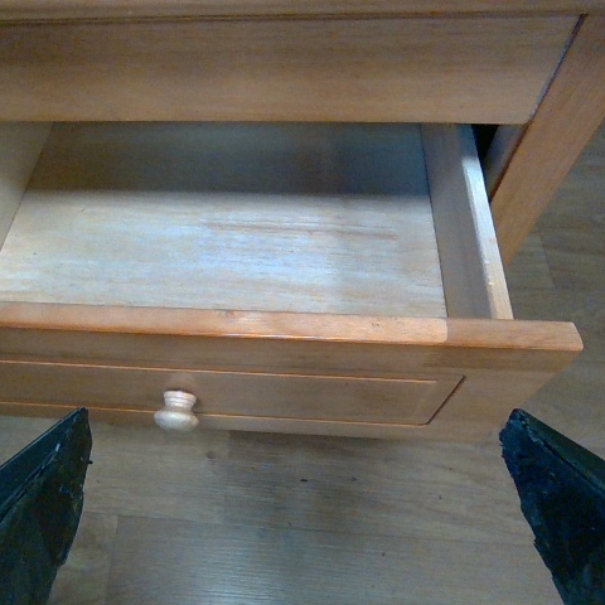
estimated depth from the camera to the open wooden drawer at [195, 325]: 8.7 inches
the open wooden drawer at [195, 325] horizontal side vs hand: Left
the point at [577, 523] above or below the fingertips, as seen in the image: Below
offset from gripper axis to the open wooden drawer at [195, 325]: 1.2 inches left, 1.9 inches down
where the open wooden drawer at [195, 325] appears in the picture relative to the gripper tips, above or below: Above
